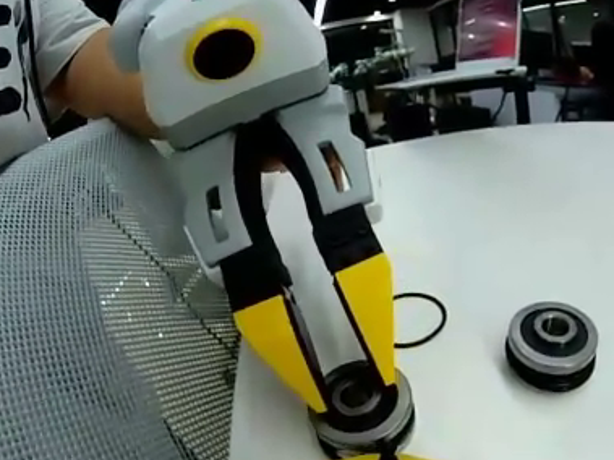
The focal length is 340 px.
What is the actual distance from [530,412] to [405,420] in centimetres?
5.4

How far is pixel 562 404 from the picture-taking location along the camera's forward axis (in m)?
0.096

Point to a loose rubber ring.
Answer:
[417,321]

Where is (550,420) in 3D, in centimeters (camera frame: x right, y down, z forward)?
(9.2, 7.3, 9.3)

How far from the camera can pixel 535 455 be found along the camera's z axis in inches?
3.26

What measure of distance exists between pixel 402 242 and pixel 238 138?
0.519 feet

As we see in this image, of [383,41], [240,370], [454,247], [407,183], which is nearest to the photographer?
[240,370]

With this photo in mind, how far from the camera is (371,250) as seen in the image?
0.411 feet

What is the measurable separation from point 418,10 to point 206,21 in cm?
489.2

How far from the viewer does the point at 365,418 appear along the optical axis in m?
0.108

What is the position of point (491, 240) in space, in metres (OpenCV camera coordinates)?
(0.130, 0.005, 0.219)

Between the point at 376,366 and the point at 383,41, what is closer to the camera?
the point at 376,366

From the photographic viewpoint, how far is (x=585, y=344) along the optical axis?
9.8cm

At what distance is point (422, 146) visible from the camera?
506mm

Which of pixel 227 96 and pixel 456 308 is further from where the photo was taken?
pixel 456 308

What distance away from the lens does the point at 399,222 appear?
0.281 metres

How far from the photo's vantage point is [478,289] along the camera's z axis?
0.582 feet

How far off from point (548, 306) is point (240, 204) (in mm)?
142
